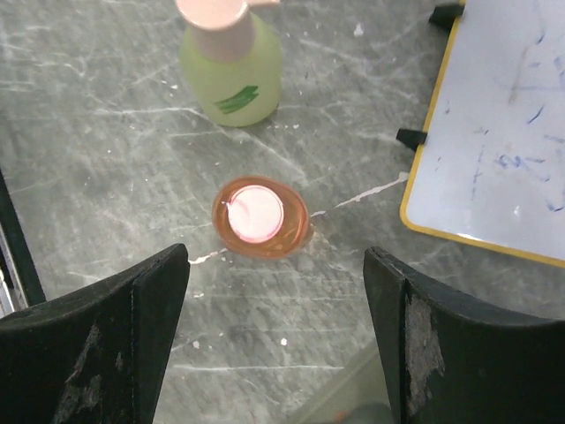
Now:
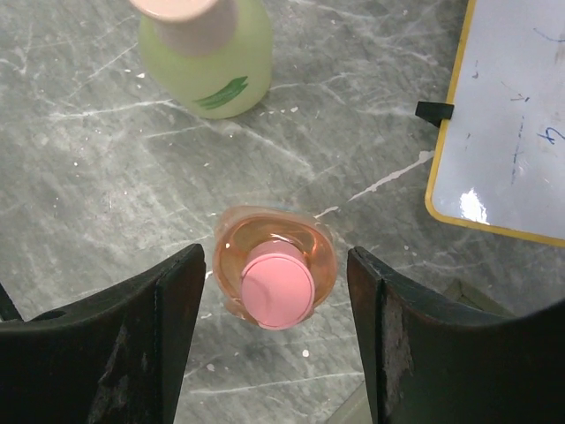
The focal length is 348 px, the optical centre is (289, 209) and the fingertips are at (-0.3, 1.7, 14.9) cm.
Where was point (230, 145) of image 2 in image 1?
[239, 149]
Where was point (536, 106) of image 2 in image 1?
[493, 138]
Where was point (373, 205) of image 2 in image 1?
[356, 213]
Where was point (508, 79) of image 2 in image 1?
[472, 116]
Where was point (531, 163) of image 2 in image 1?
[487, 183]
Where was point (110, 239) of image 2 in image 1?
[126, 217]
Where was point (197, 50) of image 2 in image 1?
[222, 57]
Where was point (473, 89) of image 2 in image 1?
[444, 122]
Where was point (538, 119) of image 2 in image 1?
[495, 148]
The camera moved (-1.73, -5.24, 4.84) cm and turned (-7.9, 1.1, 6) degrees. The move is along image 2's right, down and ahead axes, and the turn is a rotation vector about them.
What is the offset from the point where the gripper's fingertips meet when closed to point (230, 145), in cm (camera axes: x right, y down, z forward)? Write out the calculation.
Same point in image 1: (239, 149)
Lens distortion: small
Corrected for the turn = (239, 149) rotated by (7.9, -1.1, -6) degrees = (222, 104)
Disparity in y = 104 - 145 = -41 px
Pixels from centre = 104 - 209 = -105 px
Depth = (focal length · move down - pixels from centre · move ahead) / disparity = (348 · (-5.24) - (-105) · 4.84) / (-41) = (-1823.52 - (-508.2)) / (-41) = -1315.32 / (-41) = 32.1 cm
Right of the camera = (x - centre x) · depth / focal length = (230 - 289) · 32.1 / 348 = -5.4 cm
Down from the camera = (y - centre y) · depth / focal length = (145 - 209) · 32.1 / 348 = -5.9 cm
From the fingertips = (right, down, depth) - fingertips = (-5.4, -5.9, 32.1) - (-0.3, 1.7, 14.9) = (-5.1, -7.6, 17.2) cm
Between the fingers? no
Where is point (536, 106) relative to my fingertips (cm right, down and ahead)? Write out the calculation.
Same point in image 1: (493, 138)
Lens distortion: small
Corrected for the turn = (493, 138) rotated by (7.9, -1.1, -6) degrees = (481, 66)
Disparity in x = 481 - 536 = -55 px
Pixels from centre = 481 - 289 = 192 px
Depth = (focal length · move right - pixels from centre · move ahead) / disparity = (348 · (-1.73) - 192 · 4.84) / (-55) = (-602.04 - 929.28) / (-55) = -1531.32 / (-55) = 27.8 cm
Right of the camera ≈ 20.0 cm
Down from the camera ≈ -8.3 cm
From the fingertips = (right, down, depth) - fingertips = (20.0, -8.3, 27.8) - (-0.3, 1.7, 14.9) = (20.3, -10.0, 12.9) cm
Between the fingers? no
